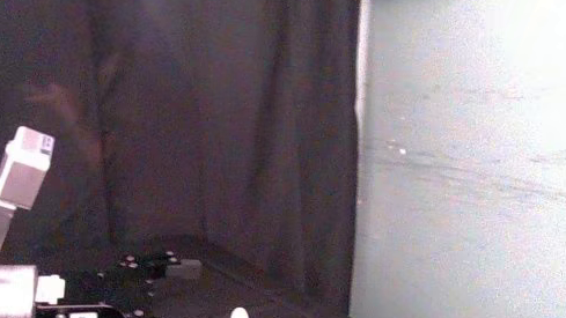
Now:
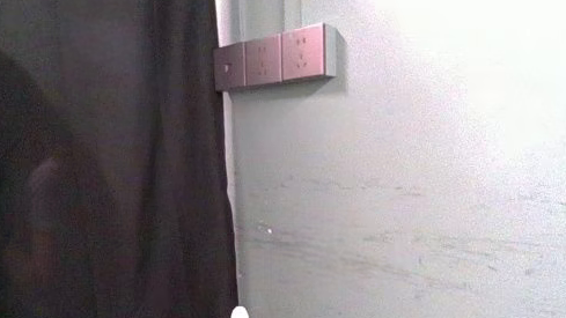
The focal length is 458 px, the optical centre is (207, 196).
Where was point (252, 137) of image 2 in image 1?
[393, 41]
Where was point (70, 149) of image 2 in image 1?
[188, 48]
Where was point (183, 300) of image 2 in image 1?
[295, 222]
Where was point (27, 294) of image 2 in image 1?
[138, 198]
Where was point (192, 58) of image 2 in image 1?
out of view
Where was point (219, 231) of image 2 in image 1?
[342, 150]
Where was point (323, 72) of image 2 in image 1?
out of view
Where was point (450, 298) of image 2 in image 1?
out of view
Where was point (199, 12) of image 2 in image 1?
out of view
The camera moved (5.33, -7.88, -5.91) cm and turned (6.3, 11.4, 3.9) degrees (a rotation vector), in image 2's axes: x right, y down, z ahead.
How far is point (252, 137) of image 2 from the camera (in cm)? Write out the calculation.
Match in image 1: (393, 41)
Lens distortion: small
Corrected for the turn = (393, 41) rotated by (-6.3, -11.4, -3.9) degrees = (281, 94)
Shift in y = 94 − 137 = -43 px
Pixels from centre = 94 − 196 = -102 px
Depth = (focal length × move down − pixels from centre × move ahead) ÷ shift = (458 × (-7.88) − (-102) × (-5.91)) ÷ (-43) = (-3609.04 − 602.82) ÷ (-43) = -4211.86 ÷ (-43) = 98.0 cm
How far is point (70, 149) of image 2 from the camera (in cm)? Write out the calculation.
Match in image 1: (188, 48)
Lens distortion: small
Corrected for the turn = (188, 48) rotated by (-6.3, -11.4, -3.9) degrees = (88, 103)
Shift in y = 103 − 149 = -46 px
Pixels from centre = 103 − 196 = -93 px
Depth = (focal length × move down − pixels from centre × move ahead) ÷ shift = (458 × (-7.88) − (-93) × (-5.91)) ÷ (-46) = (-3609.04 − 549.63) ÷ (-46) = -4158.67 ÷ (-46) = 90.4 cm
